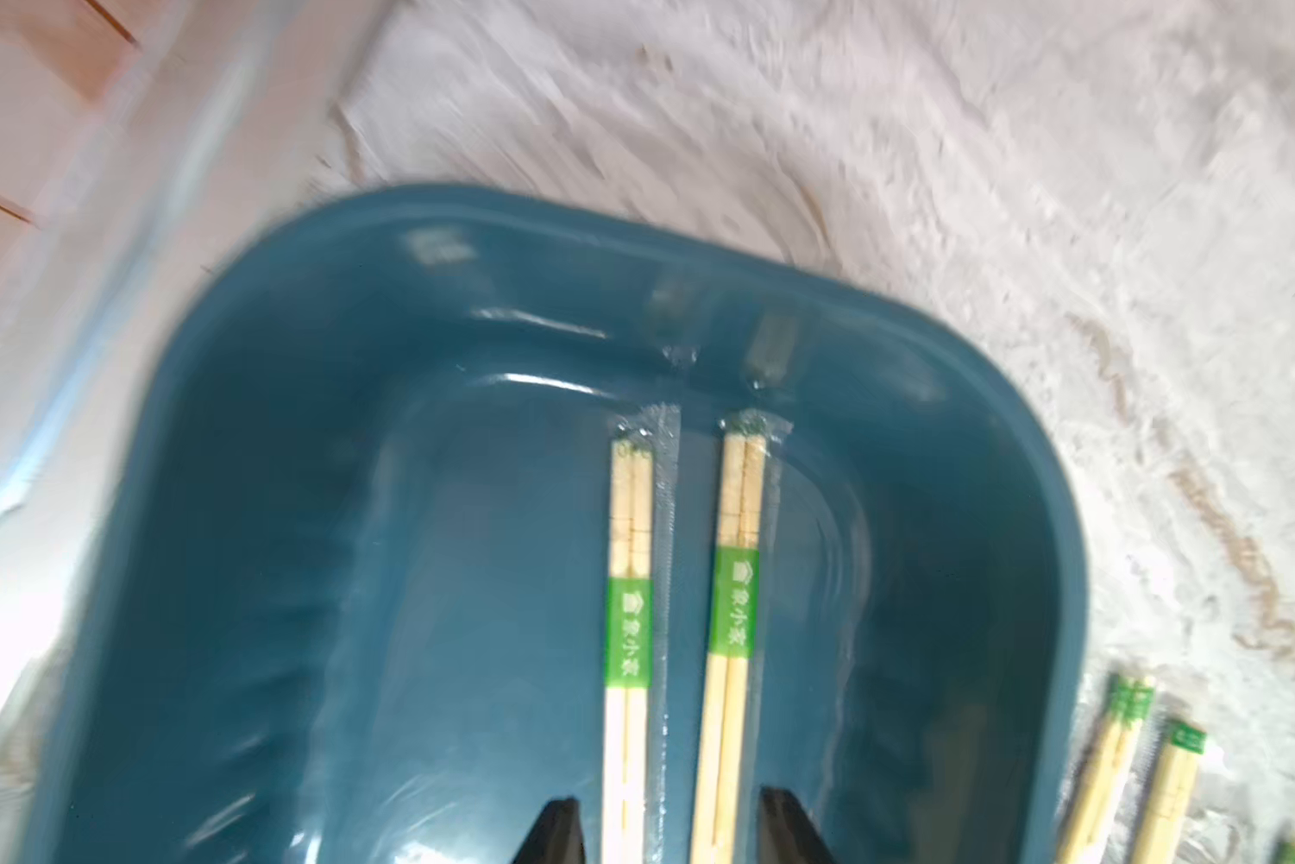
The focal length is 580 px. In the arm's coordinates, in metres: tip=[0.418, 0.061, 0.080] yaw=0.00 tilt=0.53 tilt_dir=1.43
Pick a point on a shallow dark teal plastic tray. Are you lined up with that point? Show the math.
Shallow dark teal plastic tray: pixel (330, 722)
Going straight down, the gripper lands at: (651, 698)
Error right in the picture ~ -0.085 m
Error up in the picture ~ -0.003 m
Picture right, in the arm's axes = (cos(yaw), sin(yaw)) = (cos(0.00), sin(0.00)) = (1.000, 0.000)
Picture up, in the arm's axes = (-sin(yaw), cos(yaw)) = (0.000, 1.000)
Move = error right * picture right + error up * picture up = -0.085 * (1.000, 0.000) + (-0.003) * (0.000, 1.000) = (-0.085, -0.003) m
Goal = tip + move = (0.418, 0.061) + (-0.085, -0.003) = (0.333, 0.058) m
Distance to move = sqrt((-0.085)**2 + (-0.003)**2) = 0.085 m
Lined up (within 0.02 m)? 0.085 >= 0.02, so no
